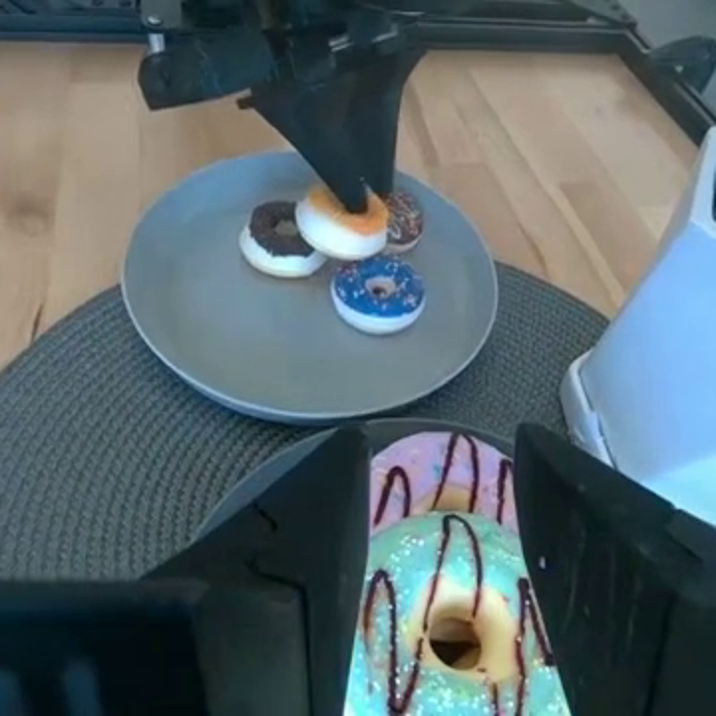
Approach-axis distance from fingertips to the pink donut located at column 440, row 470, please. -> 136 mm
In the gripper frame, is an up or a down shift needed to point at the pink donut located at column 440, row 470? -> Down
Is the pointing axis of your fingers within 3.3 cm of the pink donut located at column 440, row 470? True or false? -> False
